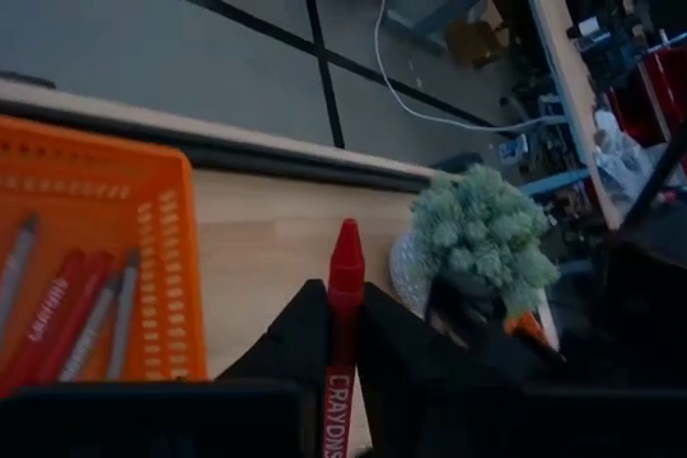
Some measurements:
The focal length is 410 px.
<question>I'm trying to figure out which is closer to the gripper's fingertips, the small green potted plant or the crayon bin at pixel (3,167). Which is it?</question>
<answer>the crayon bin</answer>
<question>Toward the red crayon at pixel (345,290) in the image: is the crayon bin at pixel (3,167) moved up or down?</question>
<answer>down</answer>
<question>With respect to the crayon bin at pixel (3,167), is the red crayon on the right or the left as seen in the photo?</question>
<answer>right</answer>
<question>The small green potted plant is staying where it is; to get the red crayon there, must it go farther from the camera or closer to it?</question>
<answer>farther</answer>
